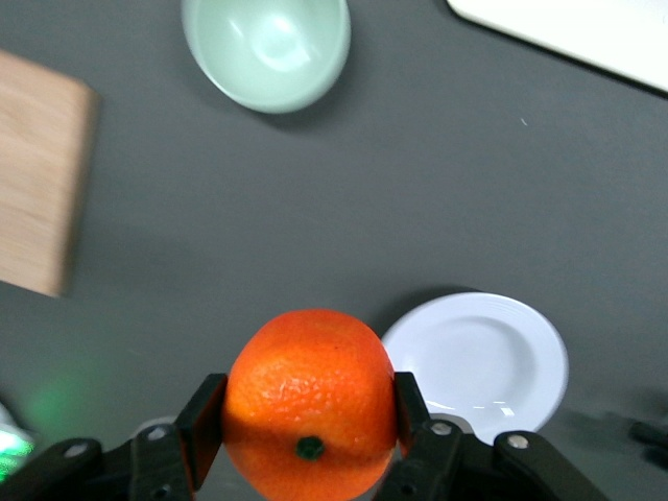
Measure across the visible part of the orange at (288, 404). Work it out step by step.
True span: about 5.8 cm
Opposite edges: (223, 404), (395, 404)
Span in the image = 395 - 223 = 172 px
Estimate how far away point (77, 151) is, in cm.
41.4
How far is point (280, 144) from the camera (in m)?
0.418
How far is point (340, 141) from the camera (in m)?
0.416
